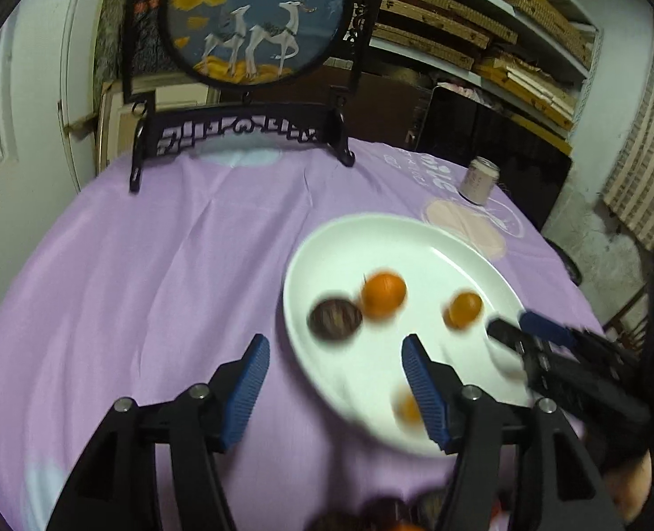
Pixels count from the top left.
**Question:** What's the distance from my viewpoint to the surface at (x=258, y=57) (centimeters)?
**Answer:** Close to 32.5 centimeters.

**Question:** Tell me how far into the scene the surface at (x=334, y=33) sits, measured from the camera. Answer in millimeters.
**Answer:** It's 338 millimeters away.

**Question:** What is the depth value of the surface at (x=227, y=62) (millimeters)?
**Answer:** It's roughly 309 millimeters from the lens.

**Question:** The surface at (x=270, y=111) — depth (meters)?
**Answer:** Somewhere near 0.409 meters.

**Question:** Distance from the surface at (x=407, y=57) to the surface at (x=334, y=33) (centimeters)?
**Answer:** I get 84.8 centimeters.

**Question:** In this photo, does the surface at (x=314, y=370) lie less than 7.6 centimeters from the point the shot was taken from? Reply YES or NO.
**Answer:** NO.

